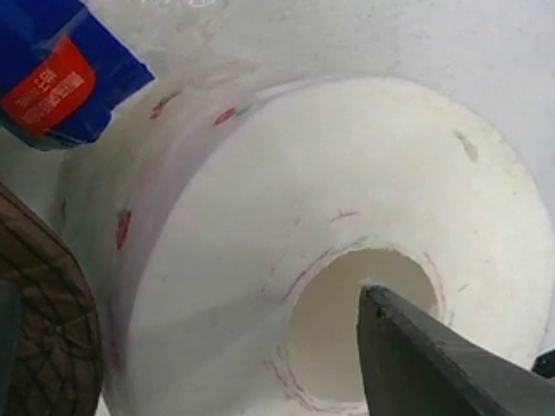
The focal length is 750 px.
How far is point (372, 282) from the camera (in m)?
0.170
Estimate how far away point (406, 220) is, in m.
0.167
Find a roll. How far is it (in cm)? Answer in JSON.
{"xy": [260, 195], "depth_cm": 15.4}
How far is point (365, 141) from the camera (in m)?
0.158
